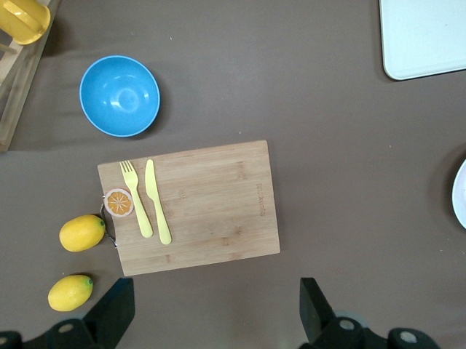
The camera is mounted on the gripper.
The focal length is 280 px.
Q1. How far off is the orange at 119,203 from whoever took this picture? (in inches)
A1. Close to 22 in.

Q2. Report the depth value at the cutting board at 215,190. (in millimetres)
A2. Looks like 558 mm.

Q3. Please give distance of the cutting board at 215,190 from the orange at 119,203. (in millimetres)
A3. Close to 191 mm.

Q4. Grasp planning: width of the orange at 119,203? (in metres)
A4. Maybe 0.06 m.

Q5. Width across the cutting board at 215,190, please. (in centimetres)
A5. I'd put it at 32 cm.

